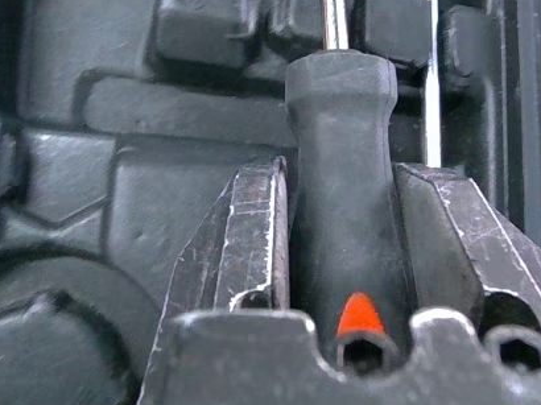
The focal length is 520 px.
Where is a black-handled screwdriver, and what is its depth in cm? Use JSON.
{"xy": [347, 251], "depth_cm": 8.5}
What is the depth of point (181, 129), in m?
0.12
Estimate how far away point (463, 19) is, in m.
0.14
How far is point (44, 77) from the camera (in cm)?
11.4
